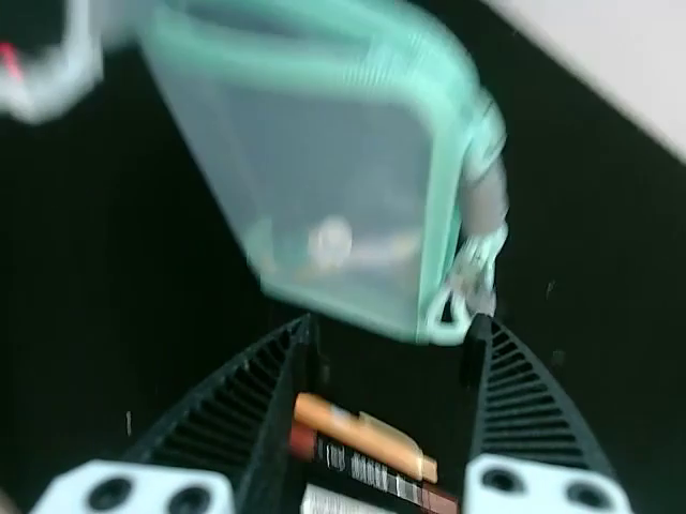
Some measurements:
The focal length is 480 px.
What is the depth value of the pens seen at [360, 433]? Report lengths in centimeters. 32.4 centimeters
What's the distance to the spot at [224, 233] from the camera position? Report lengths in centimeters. 35.4 centimeters
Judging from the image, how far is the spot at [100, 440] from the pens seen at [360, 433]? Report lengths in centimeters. 16.5 centimeters
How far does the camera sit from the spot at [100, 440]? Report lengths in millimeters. 306 millimeters
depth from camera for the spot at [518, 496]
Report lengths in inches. 2.9 inches
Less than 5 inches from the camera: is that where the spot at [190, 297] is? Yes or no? No
